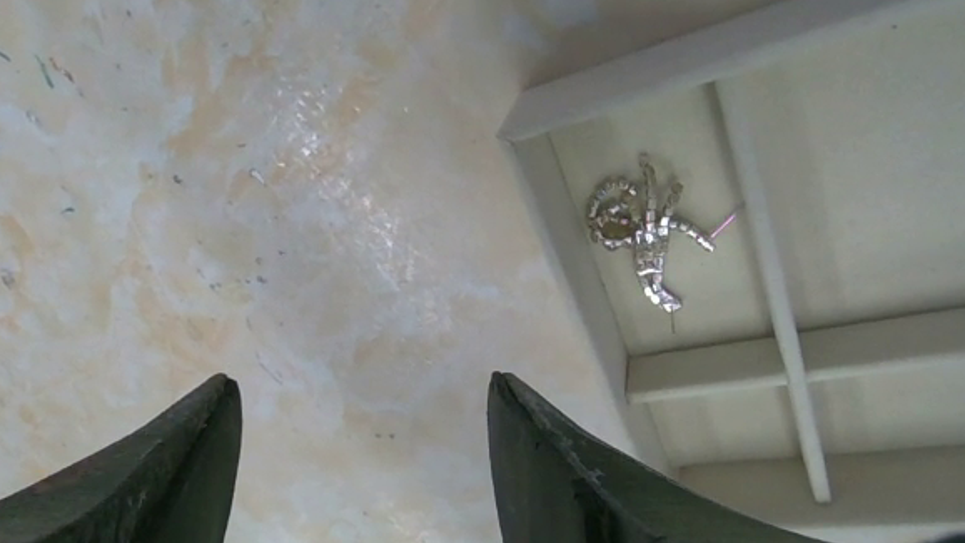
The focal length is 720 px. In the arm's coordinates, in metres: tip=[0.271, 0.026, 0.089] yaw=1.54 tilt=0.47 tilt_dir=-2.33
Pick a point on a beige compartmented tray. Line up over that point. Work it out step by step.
Beige compartmented tray: at (915, 91)
Going straight down, the gripper lands at: (461, 227)
Gap right in the image ≈ 0.097 m
Gap up in the image ≈ 0.053 m
Image right, in the arm's axes = (cos(yaw), sin(yaw)) = (cos(1.54), sin(1.54)) = (0.031, 1.000)
Image up, in the arm's axes = (-sin(yaw), cos(yaw)) = (-1.000, 0.031)
Move = gap right × image right + gap up × image up = 0.097 × (0.031, 1.000) + 0.053 × (-1.000, 0.031) = (-0.050, 0.099) m
New position = tip + move = (0.271, 0.026) + (-0.050, 0.099) = (0.221, 0.125) m
Length of the move = √((-0.050)² + 0.099²) = 0.111 m
Lined up before moving (within 0.02 m)? 0.111 ≥ 0.02, so no
